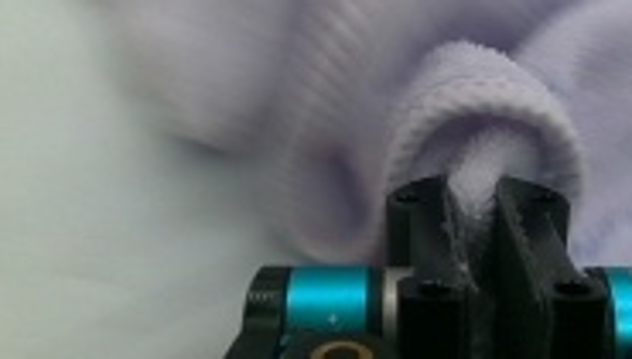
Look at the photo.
- Tell me the distance from the viewpoint to the spot at (x=596, y=343).
A: 0.029 m B: 0.046 m C: 0.073 m D: 0.018 m
- C
- Tell me the distance from the viewpoint to the spot at (x=281, y=128).
A: 0.066 m B: 0.241 m C: 0.126 m
- C
- Which has the lower depth value, the spot at (x=626, y=282) or the spot at (x=503, y=141)?
A: the spot at (x=503, y=141) B: the spot at (x=626, y=282)
- B
- Report the point-to-point distance between the spot at (x=565, y=333) and the spot at (x=473, y=196).
A: 0.017 m B: 0.048 m C: 0.010 m D: 0.029 m
- D
- Is the spot at (x=517, y=347) at less than 0.2 m from the camera?
A: No B: Yes
- B
- Estimate depth: the spot at (x=473, y=196).
A: 0.025 m B: 0.049 m C: 0.098 m D: 0.012 m
- C
- How far apart, point to point, are the spot at (x=626, y=282) and the spot at (x=503, y=141)?
A: 0.017 m B: 0.049 m C: 0.029 m D: 0.010 m
- C
